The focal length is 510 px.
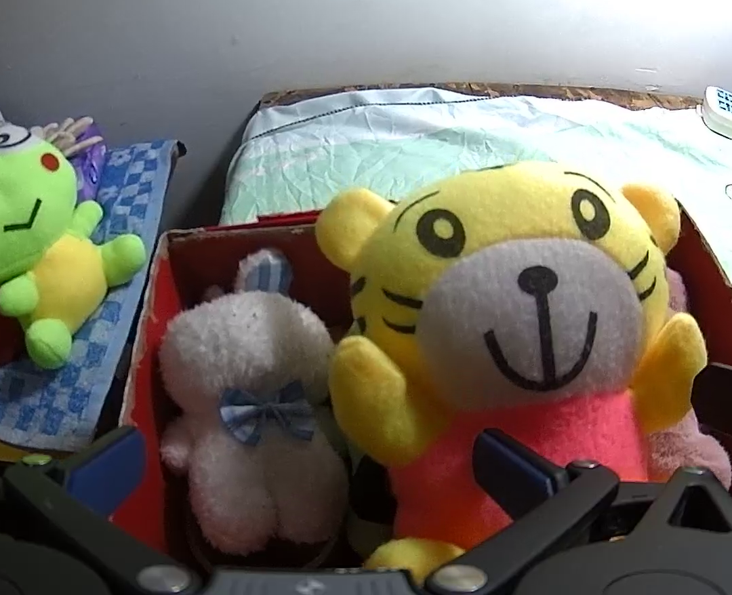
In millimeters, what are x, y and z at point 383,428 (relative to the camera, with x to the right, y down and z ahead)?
(6, 41, 155)

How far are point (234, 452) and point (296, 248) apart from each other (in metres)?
0.109

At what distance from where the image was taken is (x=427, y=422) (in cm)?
15.8

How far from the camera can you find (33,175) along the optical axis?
0.316 m

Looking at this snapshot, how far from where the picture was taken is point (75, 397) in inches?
13.70

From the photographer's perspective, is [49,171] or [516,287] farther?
[49,171]

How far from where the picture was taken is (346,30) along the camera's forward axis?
56.8cm

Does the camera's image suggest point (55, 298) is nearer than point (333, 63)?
Yes

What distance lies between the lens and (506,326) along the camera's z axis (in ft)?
0.493

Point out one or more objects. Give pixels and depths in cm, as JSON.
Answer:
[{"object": "white bunny", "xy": [252, 394], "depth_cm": 20.6}, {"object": "yellow tiger", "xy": [523, 333], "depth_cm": 14.9}, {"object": "blue checked towel", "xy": [96, 374], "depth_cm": 36.2}, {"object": "red box", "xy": [147, 347], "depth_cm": 20.8}, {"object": "green frog", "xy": [18, 252], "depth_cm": 31.3}]

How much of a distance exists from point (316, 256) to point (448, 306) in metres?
0.122

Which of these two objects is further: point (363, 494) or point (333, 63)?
point (333, 63)

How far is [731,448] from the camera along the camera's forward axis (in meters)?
0.205

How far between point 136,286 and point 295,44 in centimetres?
36.9

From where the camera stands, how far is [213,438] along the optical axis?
20.1 centimetres

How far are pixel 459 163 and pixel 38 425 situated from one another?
0.456 metres

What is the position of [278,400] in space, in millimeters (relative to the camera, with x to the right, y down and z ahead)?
(-38, 45, 214)

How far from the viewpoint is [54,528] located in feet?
0.208
